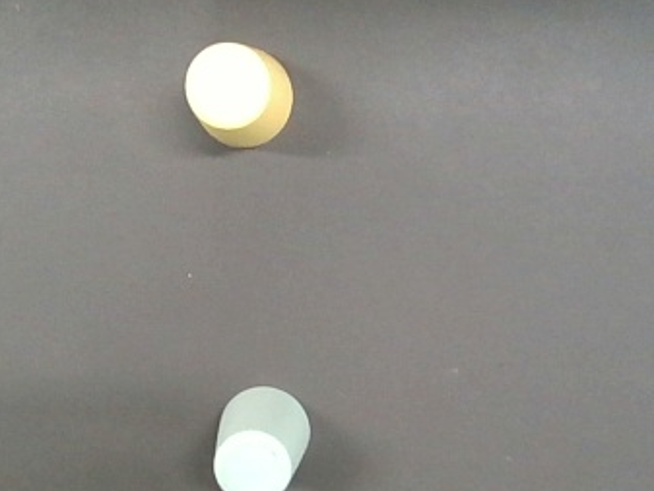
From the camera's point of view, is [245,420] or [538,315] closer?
[245,420]

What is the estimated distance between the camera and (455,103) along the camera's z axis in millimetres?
590

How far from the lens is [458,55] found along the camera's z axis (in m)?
0.587

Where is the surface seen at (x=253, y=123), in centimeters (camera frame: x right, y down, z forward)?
(-5.0, -8.2, 51.5)

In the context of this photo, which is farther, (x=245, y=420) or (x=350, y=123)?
(x=350, y=123)

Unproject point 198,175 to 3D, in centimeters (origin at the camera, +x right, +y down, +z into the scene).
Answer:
(-10.2, -5.5, 59.9)

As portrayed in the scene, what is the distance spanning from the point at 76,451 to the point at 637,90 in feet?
1.764

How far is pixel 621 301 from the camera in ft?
1.973

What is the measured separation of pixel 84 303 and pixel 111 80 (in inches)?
7.09

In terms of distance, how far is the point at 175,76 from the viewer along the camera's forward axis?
592 mm

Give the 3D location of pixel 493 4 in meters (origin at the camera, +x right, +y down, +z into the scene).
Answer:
(0.126, -0.182, 0.584)

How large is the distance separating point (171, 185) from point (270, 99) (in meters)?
0.128

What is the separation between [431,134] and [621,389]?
25.7 centimetres

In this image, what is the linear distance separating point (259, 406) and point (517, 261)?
23.4 cm

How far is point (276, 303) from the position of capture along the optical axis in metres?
0.607

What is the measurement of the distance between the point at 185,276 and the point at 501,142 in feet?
0.890

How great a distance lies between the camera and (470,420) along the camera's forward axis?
612mm

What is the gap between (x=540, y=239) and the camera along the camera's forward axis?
0.598 meters

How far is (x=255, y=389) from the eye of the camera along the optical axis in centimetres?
61.2

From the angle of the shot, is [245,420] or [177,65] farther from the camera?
[177,65]

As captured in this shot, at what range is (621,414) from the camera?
2.000ft
